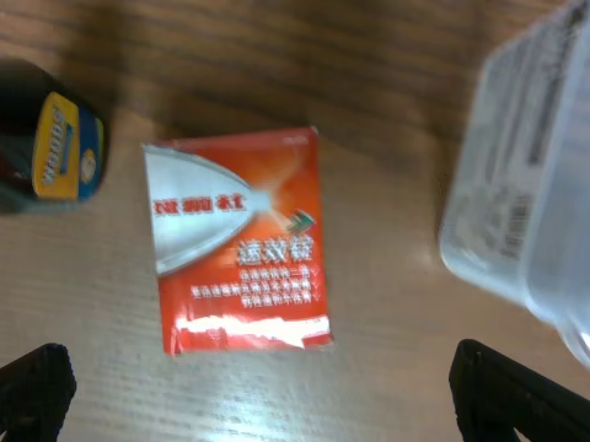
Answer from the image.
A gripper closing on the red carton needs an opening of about 6.5 cm.
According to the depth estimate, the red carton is 15.6 cm from the camera.
